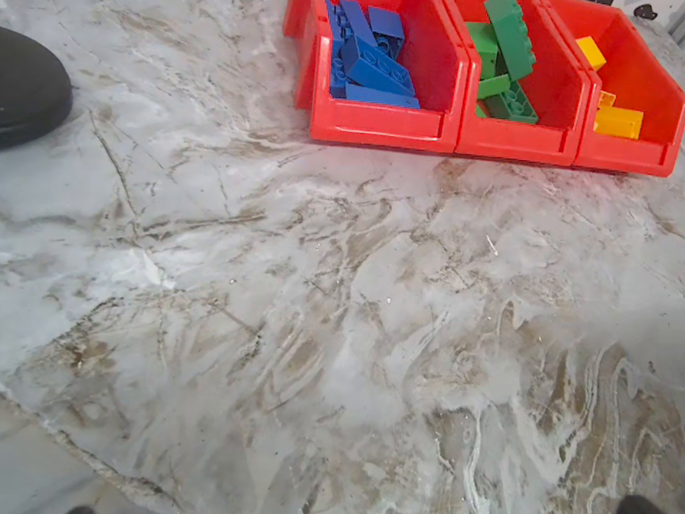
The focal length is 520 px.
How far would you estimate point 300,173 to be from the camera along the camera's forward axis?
382 mm

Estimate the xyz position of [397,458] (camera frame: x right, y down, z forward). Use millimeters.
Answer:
(31, 105, 290)

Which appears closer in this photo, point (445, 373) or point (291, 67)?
point (445, 373)

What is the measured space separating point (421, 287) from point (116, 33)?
0.299m

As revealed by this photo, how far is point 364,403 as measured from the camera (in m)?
0.302

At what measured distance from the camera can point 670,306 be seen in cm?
42.9

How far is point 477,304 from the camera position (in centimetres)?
36.7

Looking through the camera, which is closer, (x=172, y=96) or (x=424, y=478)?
(x=424, y=478)

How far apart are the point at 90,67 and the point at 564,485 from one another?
16.37 inches

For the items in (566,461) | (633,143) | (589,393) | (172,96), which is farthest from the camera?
(633,143)

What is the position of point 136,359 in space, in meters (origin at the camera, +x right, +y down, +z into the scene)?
(-0.108, 0.051, 0.278)

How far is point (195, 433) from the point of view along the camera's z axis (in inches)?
10.49

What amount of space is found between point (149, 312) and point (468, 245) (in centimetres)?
23.3

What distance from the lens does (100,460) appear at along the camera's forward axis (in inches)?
9.77

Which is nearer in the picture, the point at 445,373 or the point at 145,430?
the point at 145,430

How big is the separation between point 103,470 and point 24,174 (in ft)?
0.576

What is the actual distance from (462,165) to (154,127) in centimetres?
25.2

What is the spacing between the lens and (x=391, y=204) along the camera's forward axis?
1.292ft

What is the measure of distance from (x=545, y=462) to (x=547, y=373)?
0.195 ft

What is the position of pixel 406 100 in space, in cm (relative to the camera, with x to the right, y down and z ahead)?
(5.2, -11.7, 40.9)

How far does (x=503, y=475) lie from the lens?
0.303 meters

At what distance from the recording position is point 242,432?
0.898 feet

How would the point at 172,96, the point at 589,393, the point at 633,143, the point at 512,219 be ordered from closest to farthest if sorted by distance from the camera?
the point at 589,393 → the point at 172,96 → the point at 512,219 → the point at 633,143
